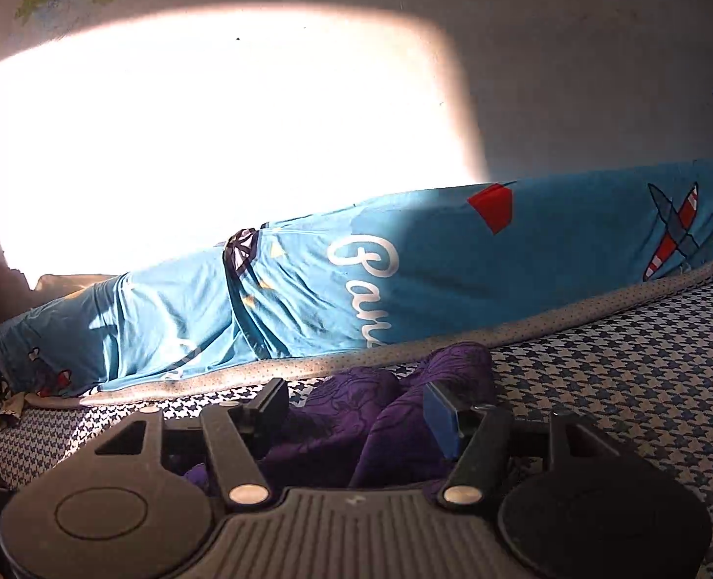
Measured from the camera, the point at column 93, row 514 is 0.040 m away.
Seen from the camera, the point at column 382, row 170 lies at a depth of 0.490 m.
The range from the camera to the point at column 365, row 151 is 0.482 m.
